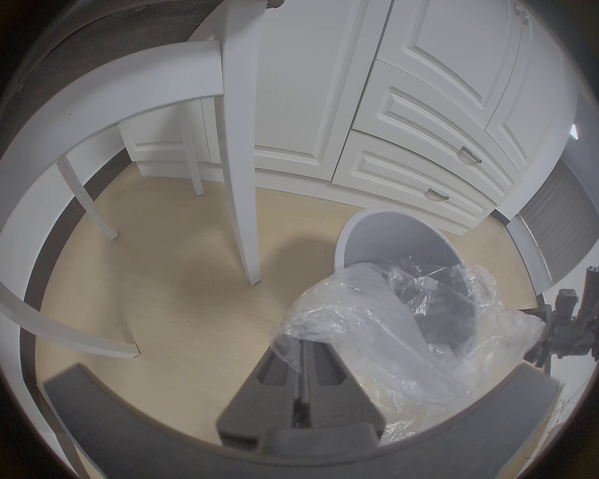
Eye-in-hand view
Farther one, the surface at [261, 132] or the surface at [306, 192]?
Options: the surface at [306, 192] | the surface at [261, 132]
the surface at [306, 192]
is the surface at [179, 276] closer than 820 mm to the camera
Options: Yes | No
Yes
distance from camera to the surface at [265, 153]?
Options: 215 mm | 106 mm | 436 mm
436 mm
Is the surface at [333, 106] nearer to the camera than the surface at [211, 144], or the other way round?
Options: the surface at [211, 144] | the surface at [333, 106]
the surface at [333, 106]
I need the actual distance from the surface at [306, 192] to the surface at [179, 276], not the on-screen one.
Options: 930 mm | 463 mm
463 mm
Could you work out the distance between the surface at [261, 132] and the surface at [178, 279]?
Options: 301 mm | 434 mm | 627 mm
434 mm
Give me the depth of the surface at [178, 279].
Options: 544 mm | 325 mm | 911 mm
325 mm
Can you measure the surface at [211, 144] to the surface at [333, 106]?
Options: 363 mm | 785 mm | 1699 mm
363 mm
